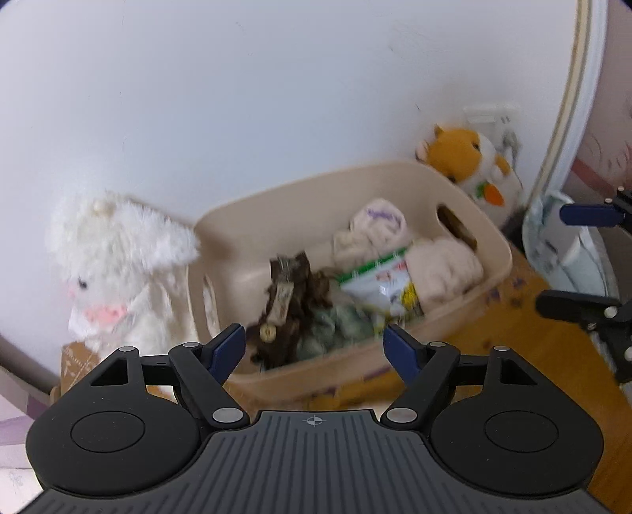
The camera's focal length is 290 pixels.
Query: If I'm looking through this camera, how far away is the spot at (426, 229)? Tell me briefly.
Result: Somewhere near 38.2 centimetres.
Query: camera to the orange-and-white plush hamster distance pls
Tell me briefly.
Result: That's 32.1 centimetres.
Query: Find the greenish cloth. Give the pixel, then the depth in cm.
Result: (336, 328), 30.8 centimetres
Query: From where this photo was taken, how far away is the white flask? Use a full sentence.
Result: I can't answer that: there isn't a white flask in the photo.
